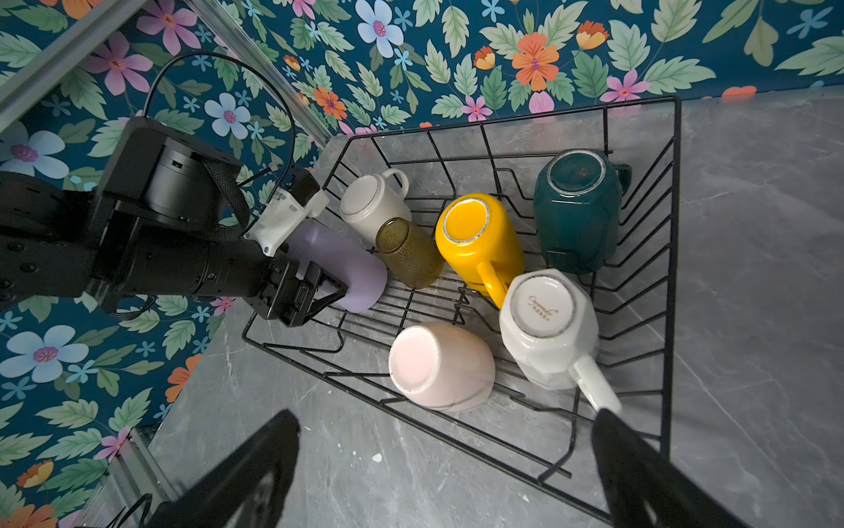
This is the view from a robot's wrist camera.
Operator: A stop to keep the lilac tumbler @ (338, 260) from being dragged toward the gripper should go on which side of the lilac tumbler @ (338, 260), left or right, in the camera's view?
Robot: Right
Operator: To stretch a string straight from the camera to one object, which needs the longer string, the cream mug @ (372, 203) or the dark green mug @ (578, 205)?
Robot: The cream mug
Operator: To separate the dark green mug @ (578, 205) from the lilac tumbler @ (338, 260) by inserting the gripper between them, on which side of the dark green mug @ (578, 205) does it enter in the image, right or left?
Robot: Left
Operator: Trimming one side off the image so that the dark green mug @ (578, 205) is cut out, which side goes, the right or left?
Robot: Right
